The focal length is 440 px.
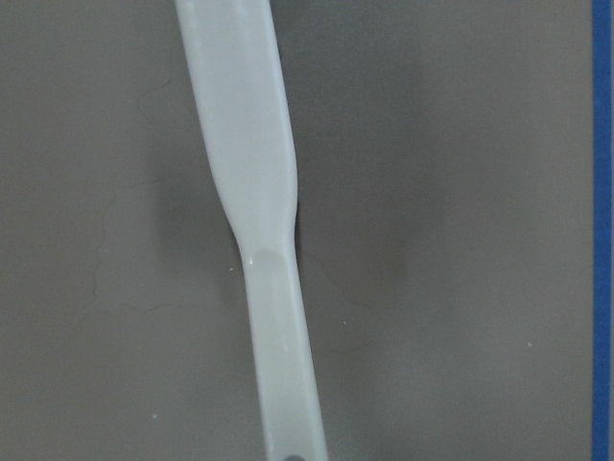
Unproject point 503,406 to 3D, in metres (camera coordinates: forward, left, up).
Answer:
(0.256, -0.113, -0.103)

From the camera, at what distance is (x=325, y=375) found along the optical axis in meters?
0.256

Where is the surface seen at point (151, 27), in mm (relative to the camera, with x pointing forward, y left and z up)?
(238, 84, 108)

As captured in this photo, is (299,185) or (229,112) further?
(299,185)

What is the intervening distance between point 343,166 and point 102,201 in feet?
0.448

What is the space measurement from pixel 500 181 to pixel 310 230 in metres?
0.107

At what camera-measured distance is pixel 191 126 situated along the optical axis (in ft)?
0.798

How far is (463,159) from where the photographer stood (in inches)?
9.52

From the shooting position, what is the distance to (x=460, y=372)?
254 mm

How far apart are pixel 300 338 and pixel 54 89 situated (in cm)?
19.1

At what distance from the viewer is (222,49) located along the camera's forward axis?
18.7cm

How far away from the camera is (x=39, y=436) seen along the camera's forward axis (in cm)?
26.5

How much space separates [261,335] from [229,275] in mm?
70

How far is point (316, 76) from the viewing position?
239 millimetres

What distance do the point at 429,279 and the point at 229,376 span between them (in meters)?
0.128

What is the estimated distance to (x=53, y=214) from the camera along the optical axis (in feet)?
0.821

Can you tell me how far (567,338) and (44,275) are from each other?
0.300m

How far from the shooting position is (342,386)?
256 millimetres

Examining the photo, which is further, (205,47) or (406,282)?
(406,282)

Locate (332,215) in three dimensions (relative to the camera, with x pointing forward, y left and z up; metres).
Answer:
(0.247, -0.013, 0.007)
